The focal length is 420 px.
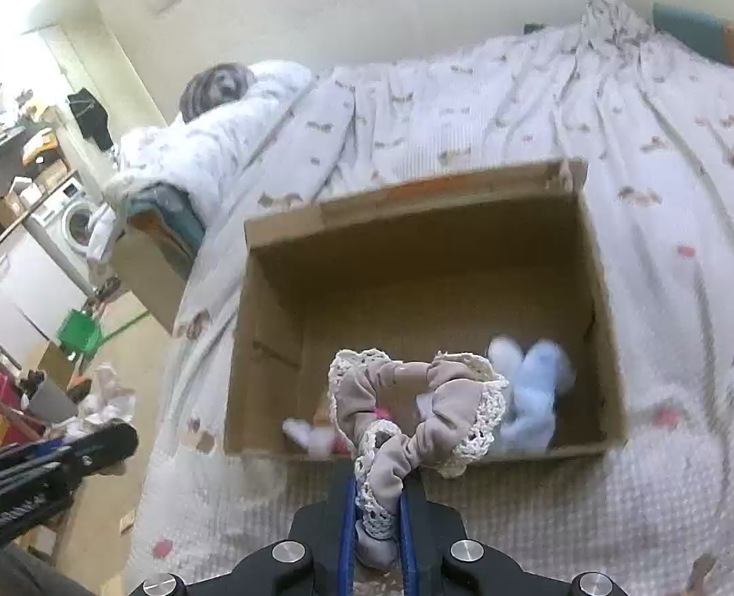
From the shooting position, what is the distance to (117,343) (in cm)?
183.0

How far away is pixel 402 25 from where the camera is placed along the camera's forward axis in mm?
1446

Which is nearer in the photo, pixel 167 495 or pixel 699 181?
pixel 167 495

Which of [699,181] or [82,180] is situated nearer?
[699,181]

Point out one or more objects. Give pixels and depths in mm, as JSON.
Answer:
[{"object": "bed", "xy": [717, 337], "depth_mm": 272}]

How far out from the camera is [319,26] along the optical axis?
4.759 ft

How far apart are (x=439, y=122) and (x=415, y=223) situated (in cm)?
62.0

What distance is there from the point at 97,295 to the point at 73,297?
192mm

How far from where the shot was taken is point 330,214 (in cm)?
52.6

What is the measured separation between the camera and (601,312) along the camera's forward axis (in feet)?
0.79

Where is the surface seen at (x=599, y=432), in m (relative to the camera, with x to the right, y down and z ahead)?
(0.174, 0.095, 0.264)

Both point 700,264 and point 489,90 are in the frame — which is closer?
point 700,264

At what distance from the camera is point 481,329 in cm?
36.1

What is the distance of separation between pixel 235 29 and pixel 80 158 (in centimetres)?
192.6

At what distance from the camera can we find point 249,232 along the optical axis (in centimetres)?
37.5

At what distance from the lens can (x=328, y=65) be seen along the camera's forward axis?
1569 millimetres

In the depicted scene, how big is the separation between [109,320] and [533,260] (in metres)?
2.42

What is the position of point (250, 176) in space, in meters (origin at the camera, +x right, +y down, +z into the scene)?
(-0.231, -0.251, 0.794)
